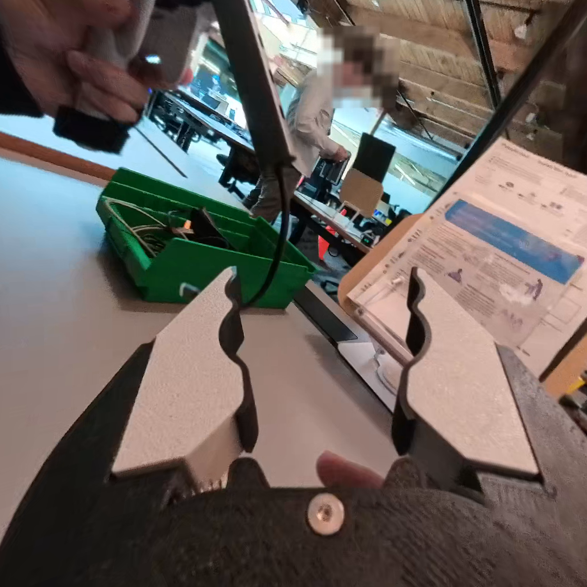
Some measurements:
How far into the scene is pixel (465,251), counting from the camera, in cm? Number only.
48.6
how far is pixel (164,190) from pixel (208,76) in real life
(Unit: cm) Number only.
542.3
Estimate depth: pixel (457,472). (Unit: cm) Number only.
6.0
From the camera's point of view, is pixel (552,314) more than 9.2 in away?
yes
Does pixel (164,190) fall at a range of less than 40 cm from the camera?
no
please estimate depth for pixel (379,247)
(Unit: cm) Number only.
54.5
